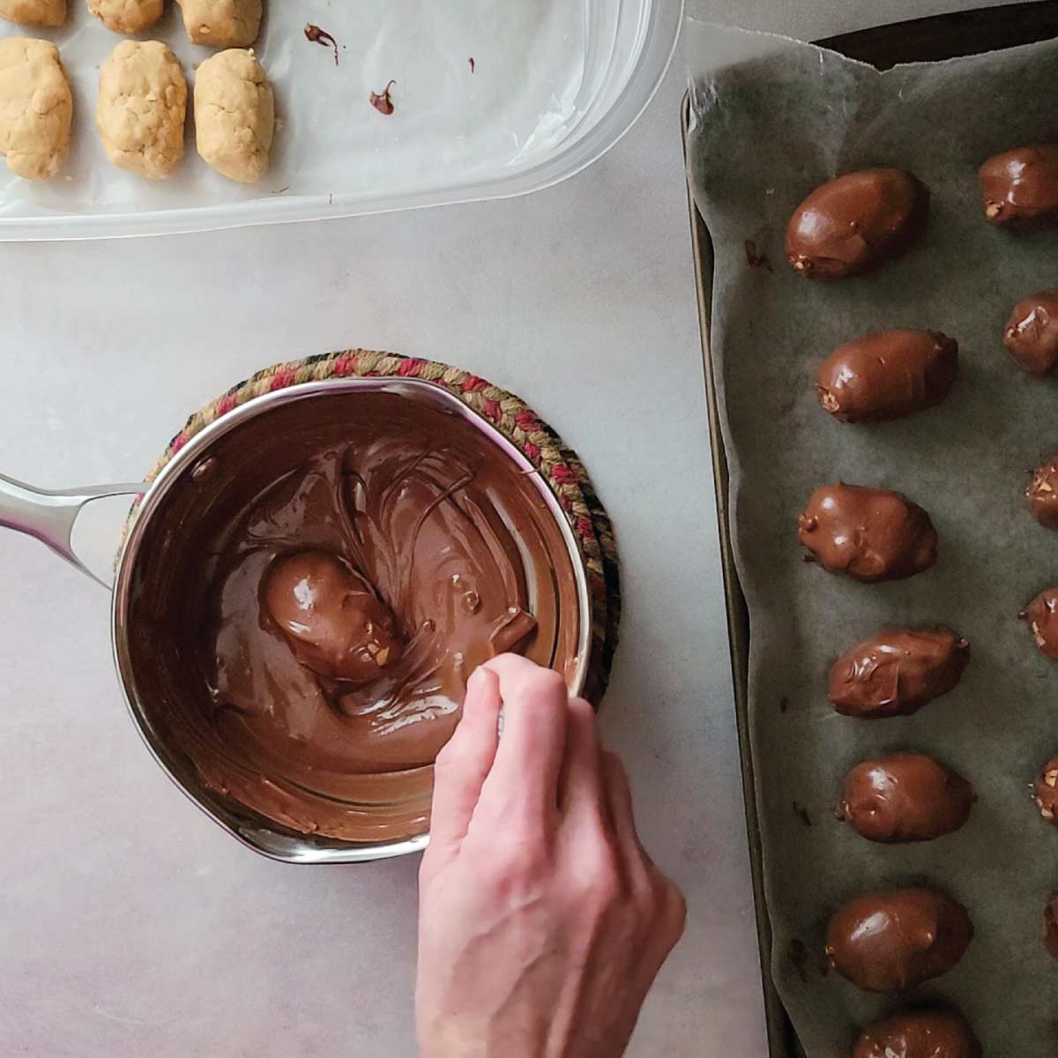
Question: Does the chocolate-dipped candy at <897, 938> measure wider than 0.02 metres across? Yes or no?
Answer: Yes.

Question: I'm about to grab the peanut butter dough ball at <143, 108>. How wide is it?
Answer: Approximately 0.033 metres.

Question: What depth would a depth sensor at the camera report for the peanut butter dough ball at <143, 108>?
Answer: Approximately 0.600 metres.

Question: Sanity check: how long is the peanut butter dough ball at <143, 108> really?
Answer: Approximately 0.051 metres.

Question: What would a ruler say the chocolate-dipped candy at <897, 938> is, lengthwise?
Answer: Approximately 0.051 metres.

